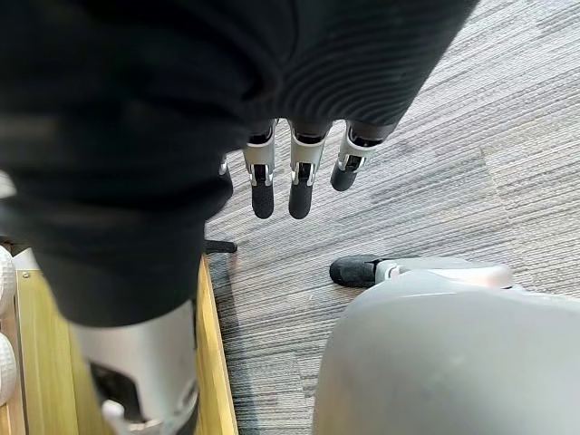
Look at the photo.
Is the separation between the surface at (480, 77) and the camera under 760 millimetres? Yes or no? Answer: yes
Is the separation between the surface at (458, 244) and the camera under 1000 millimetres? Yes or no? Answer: yes
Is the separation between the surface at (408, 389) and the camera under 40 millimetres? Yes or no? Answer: no
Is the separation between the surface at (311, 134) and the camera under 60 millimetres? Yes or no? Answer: no
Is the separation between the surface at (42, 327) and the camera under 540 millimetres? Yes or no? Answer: yes
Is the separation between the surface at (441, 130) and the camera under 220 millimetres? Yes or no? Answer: no
